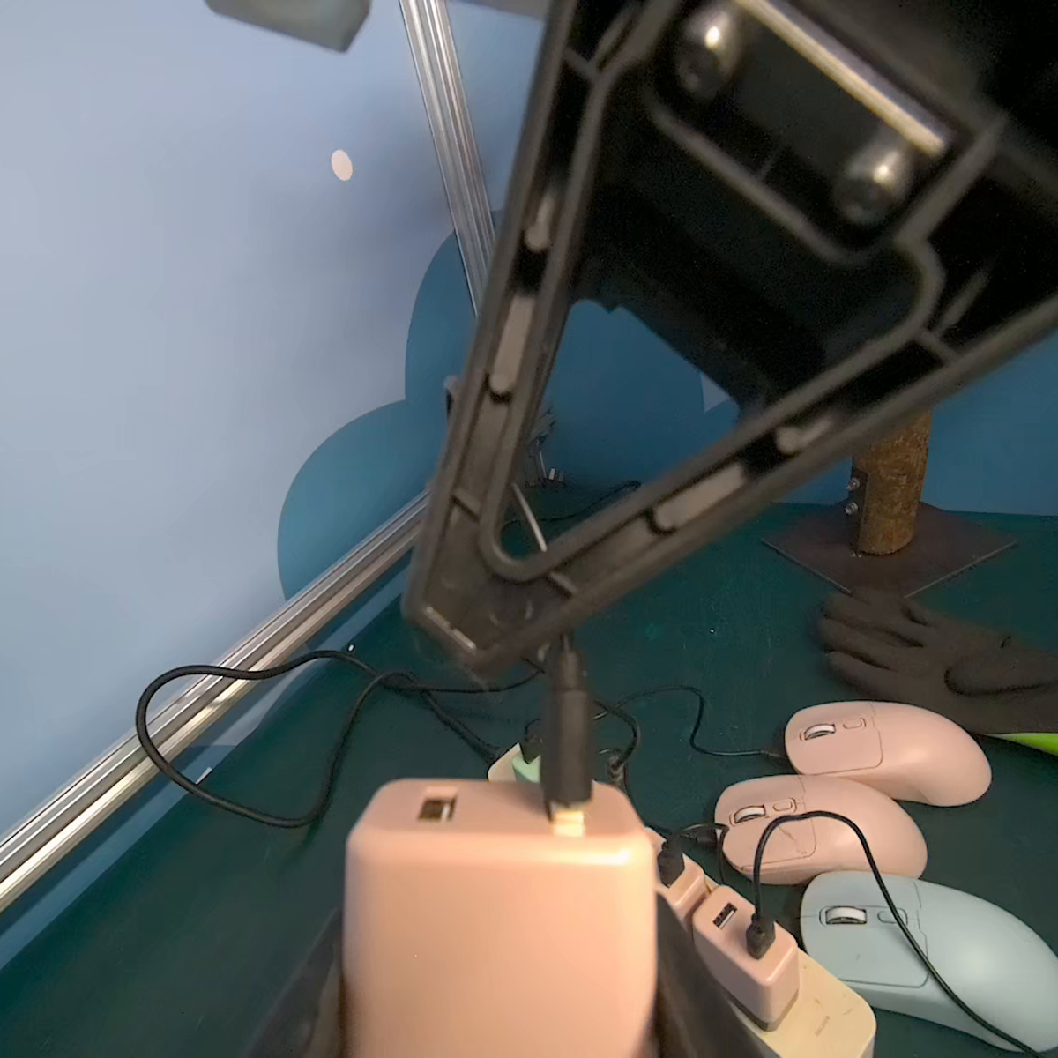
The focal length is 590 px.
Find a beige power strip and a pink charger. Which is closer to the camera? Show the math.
Beige power strip: pixel (818, 1023), depth ≈ 26.5 cm
Pink charger: pixel (494, 916), depth ≈ 7.3 cm
Compare the depths: 7.3 < 26.5
Closer to the camera: pink charger
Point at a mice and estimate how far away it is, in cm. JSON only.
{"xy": [883, 748], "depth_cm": 35.7}
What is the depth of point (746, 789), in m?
0.367
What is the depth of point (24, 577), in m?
0.418
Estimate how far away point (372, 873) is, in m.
0.074
